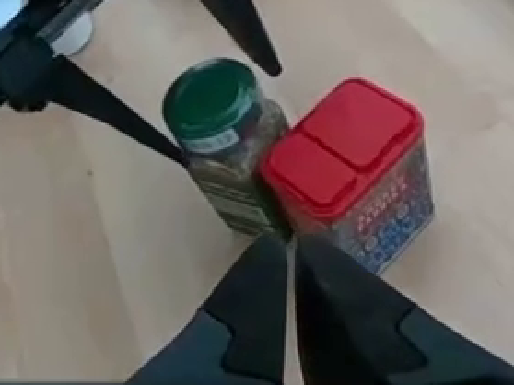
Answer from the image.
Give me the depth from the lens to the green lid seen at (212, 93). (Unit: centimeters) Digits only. 26.0
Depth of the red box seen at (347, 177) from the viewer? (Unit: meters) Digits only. 0.245
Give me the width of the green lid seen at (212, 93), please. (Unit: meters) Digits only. 0.043
